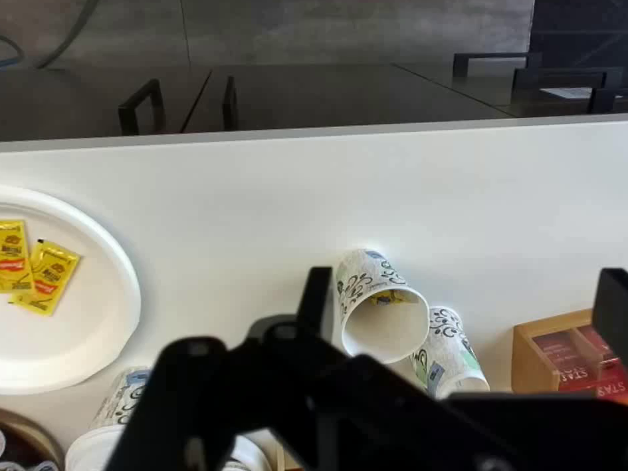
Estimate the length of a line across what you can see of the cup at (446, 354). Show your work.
Physical size ≈ 7.1 cm
Endpoints: (413, 369), (470, 344)
Size in the image = √((470 - 413)² + (369 - 344)²) = 62 px
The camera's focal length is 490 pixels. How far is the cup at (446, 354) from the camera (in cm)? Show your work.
Depth = focal length × physical size / size in the image = 490 × 7.1 / 62 = 56.1 cm
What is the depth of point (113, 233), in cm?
47.7
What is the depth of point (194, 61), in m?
1.182
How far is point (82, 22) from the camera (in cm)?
108.8
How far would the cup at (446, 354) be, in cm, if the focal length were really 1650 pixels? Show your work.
Depth = focal length × physical size / size in the image = 1650 × 7.1 / 62 = 189.0 cm
